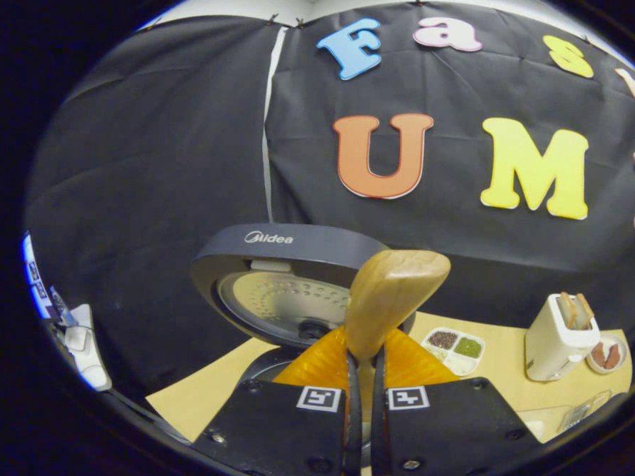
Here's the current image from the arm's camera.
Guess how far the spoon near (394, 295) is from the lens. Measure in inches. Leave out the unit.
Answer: 3.1
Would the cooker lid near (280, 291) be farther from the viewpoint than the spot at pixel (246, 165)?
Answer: no
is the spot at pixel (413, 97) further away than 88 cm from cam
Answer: no
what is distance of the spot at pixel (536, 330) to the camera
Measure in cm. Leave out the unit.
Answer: 32.3
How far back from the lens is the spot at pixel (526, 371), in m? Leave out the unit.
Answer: 0.267
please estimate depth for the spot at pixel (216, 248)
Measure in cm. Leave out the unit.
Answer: 17.1
